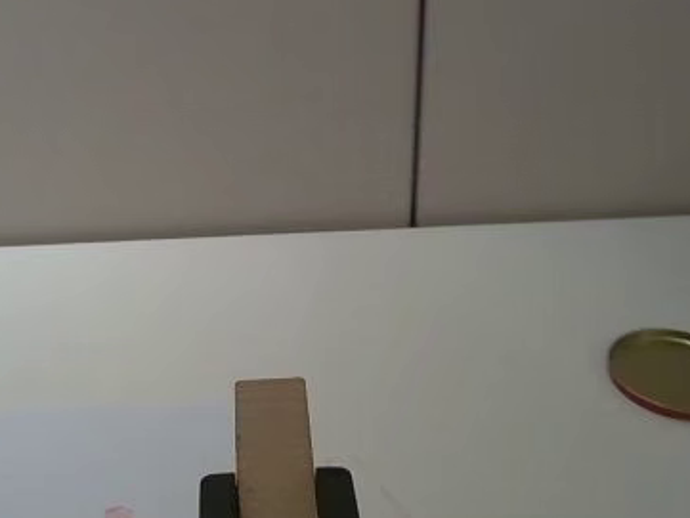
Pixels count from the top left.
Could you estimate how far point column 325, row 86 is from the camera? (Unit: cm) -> 45.4 cm
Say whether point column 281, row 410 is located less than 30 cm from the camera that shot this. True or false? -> True
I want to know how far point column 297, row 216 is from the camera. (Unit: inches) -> 19.7 in
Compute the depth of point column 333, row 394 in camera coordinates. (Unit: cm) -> 37.9 cm
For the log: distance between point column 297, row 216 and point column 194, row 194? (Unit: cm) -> 6.9 cm
